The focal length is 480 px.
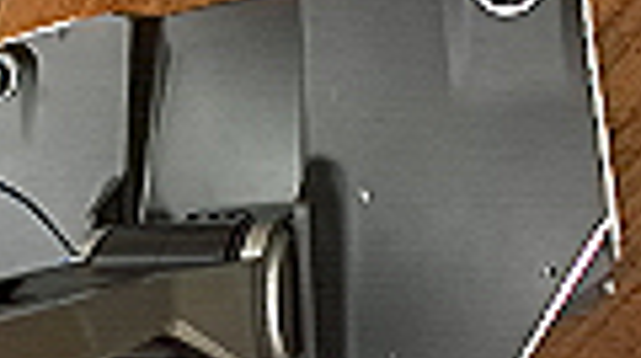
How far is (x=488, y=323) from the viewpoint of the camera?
383 millimetres

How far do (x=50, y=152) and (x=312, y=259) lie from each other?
0.322m

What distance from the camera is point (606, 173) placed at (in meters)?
0.378

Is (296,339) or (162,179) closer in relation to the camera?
(296,339)

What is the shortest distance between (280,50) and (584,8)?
250 mm

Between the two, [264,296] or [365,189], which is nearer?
[264,296]

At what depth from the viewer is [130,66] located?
1.619ft

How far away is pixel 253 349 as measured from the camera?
311mm

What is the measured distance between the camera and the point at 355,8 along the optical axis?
44.0 centimetres

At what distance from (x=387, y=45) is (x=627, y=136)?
1.213ft

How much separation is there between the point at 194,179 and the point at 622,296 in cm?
53.4

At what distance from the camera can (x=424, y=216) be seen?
403 mm

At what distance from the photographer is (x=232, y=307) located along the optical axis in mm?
305

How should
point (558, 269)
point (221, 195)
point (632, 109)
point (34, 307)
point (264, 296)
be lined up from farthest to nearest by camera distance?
point (632, 109)
point (221, 195)
point (558, 269)
point (264, 296)
point (34, 307)

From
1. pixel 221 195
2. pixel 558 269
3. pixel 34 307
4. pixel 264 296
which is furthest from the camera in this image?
pixel 221 195

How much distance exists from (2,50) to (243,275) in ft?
1.408

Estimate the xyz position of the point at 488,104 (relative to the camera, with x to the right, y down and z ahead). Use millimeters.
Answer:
(135, -60, 405)

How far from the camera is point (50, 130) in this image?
0.513m

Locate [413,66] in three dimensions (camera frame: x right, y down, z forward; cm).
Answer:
(7.8, -9.5, 42.1)

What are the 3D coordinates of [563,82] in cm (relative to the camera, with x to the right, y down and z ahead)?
(18.8, -7.5, 39.5)

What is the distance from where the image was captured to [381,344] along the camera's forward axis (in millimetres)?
392

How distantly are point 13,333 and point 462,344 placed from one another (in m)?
0.323
